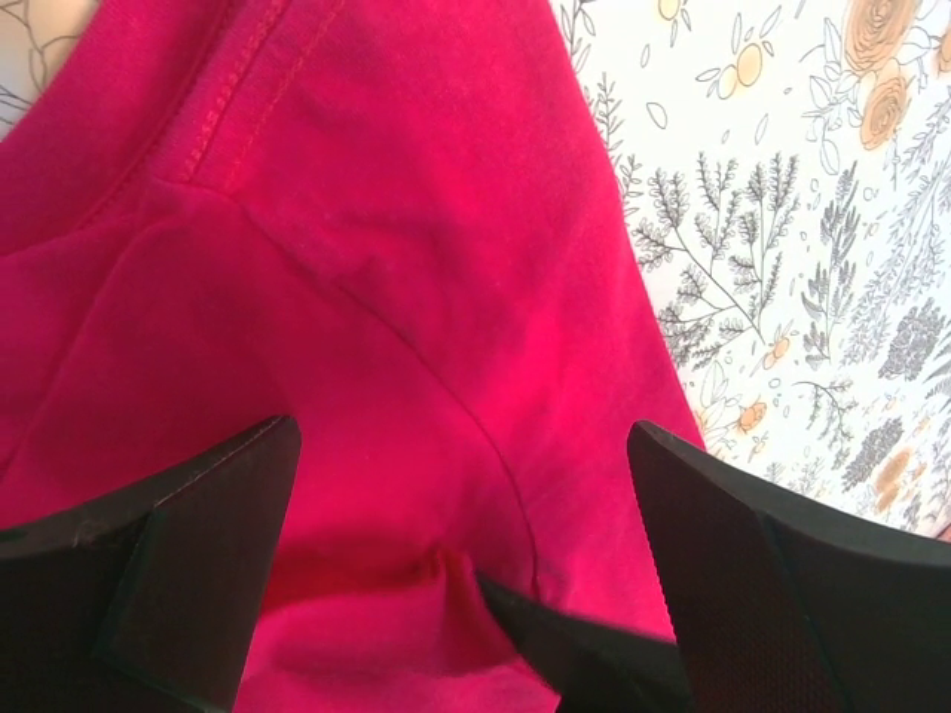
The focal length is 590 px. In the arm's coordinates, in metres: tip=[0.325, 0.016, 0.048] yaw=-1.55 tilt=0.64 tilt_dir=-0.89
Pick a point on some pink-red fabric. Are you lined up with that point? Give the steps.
Pink-red fabric: at (335, 214)
Going straight down, the gripper lands at: (417, 390)
Error right in the picture: about -0.019 m
Error up in the picture: about 0.053 m
Picture right, in the arm's axes = (cos(yaw), sin(yaw)) = (cos(-1.55), sin(-1.55)) = (0.021, -1.000)
Picture up, in the arm's axes = (-sin(yaw), cos(yaw)) = (1.000, 0.021)
Move = error right * picture right + error up * picture up = -0.019 * (0.021, -1.000) + 0.053 * (1.000, 0.021) = (0.053, 0.020) m
Goal = tip + move = (0.325, 0.016) + (0.053, 0.020) = (0.378, 0.036) m
Length of the move = sqrt(0.053^2 + 0.020^2) = 0.057 m
Lined up (within 0.02 m)? 0.057 >= 0.02, so no
